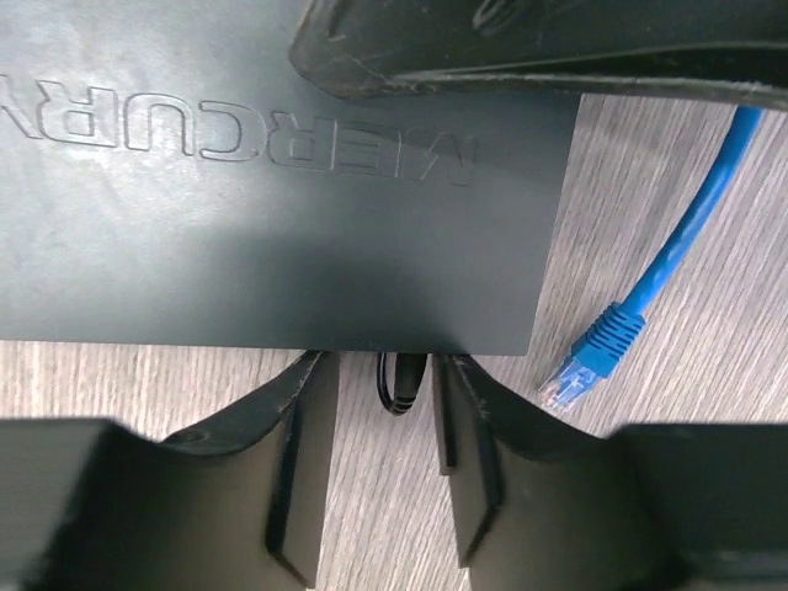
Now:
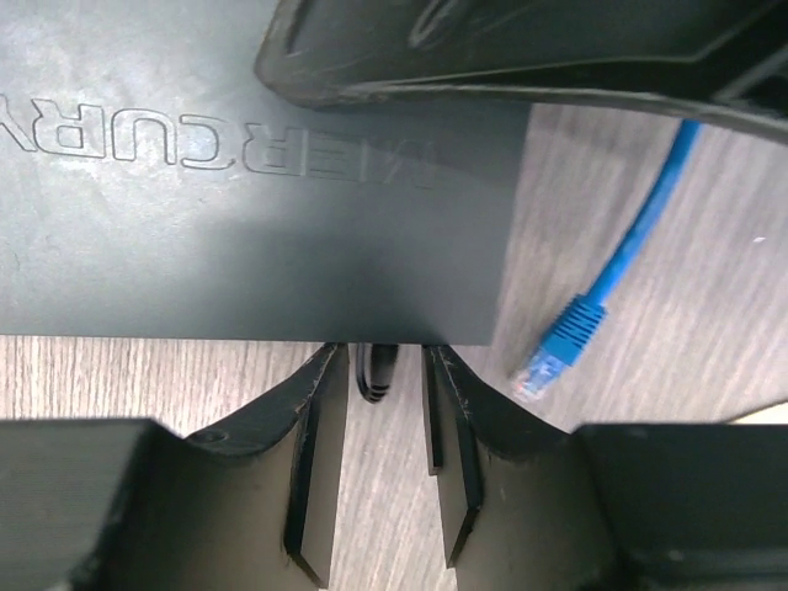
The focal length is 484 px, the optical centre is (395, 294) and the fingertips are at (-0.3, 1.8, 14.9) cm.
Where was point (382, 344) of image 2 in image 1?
[407, 353]
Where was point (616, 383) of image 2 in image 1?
[647, 395]
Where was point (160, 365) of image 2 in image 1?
[169, 371]
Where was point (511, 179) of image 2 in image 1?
[558, 176]
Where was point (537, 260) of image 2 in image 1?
[570, 264]
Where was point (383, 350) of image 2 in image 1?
[408, 360]
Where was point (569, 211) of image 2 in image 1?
[606, 212]
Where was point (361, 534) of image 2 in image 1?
[376, 551]
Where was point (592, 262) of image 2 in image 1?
[630, 268]
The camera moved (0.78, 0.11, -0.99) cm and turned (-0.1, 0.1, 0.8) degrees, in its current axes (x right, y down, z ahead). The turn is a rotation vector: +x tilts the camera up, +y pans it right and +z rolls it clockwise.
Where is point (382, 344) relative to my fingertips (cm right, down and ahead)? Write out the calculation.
In image 1: (407, 353)
Lens distortion: small
Corrected for the turn = (407, 353) rotated by (0.1, -0.1, -0.8) degrees = (407, 352)
Disparity in x = 407 - 382 = 25 px
Pixels from centre = 407 - 395 = 12 px
Depth = (focal length * move right - pixels from centre * move ahead) / disparity = (484 * 0.78 - 12 * (-0.99)) / 25 = (377.52 - (-11.88)) / 25 = 389.4 / 25 = 15.6 cm
Right of the camera = (x - centre x) * depth / focal length = (382 - 395) * 15.6 / 484 = -0.4 cm
Down from the camera = (y - centre y) * depth / focal length = (344 - 294) * 15.6 / 484 = 1.6 cm
From the fingertips = (right, down, depth) - fingertips = (-0.4, 1.6, 15.6) - (-0.3, 1.8, 14.9) = (-0.1, -0.2, 0.7) cm
Between the fingers? maybe
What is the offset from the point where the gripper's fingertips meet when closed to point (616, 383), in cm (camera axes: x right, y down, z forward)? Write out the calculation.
In image 1: (647, 395)
Lens distortion: small
Corrected for the turn = (647, 395) rotated by (0.1, -0.1, -0.8) degrees = (647, 391)
Disparity in x = 647 - 616 = 31 px
Pixels from centre = 647 - 395 = 252 px
Depth = (focal length * move right - pixels from centre * move ahead) / disparity = (484 * 0.78 - 252 * (-0.99)) / 31 = (377.52 - (-249.48)) / 31 = 627 / 31 = 20.2 cm
Right of the camera = (x - centre x) * depth / focal length = (616 - 395) * 20.2 / 484 = 9.2 cm
Down from the camera = (y - centre y) * depth / focal length = (383 - 294) * 20.2 / 484 = 3.7 cm
From the fingertips = (right, down, depth) - fingertips = (9.2, 3.7, 20.2) - (-0.3, 1.8, 14.9) = (9.5, 1.9, 5.3) cm
Between the fingers? no
